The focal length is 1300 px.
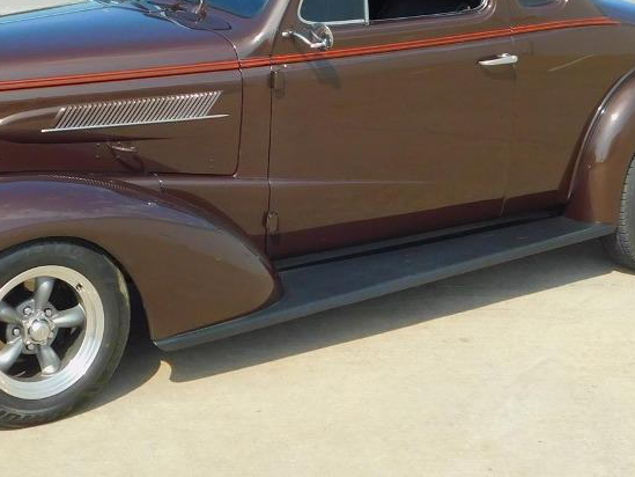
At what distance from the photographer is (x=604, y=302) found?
532 centimetres

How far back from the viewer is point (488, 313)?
17.1 ft

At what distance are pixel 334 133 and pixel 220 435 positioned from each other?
122 cm

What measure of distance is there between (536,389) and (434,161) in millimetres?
1007

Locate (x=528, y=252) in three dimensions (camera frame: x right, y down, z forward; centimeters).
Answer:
(82, 5, 515)

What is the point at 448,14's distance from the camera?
5015 millimetres

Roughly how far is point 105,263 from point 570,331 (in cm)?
186

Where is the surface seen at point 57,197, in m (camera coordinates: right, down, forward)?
(-0.82, -0.13, 4.08)

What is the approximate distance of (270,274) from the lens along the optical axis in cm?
454

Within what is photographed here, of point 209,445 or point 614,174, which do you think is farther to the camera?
point 614,174

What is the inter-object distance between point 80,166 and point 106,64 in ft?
1.16

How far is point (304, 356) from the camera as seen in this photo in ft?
15.9

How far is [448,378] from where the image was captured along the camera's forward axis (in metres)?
4.62

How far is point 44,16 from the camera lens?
479cm

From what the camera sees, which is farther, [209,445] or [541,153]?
[541,153]

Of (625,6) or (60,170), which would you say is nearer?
(60,170)

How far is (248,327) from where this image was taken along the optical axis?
4.47 meters

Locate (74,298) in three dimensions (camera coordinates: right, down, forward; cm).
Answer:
(-81, 20, 432)

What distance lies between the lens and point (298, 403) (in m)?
4.44

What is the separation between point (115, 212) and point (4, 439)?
0.81 metres

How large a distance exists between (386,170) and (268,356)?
2.71 ft
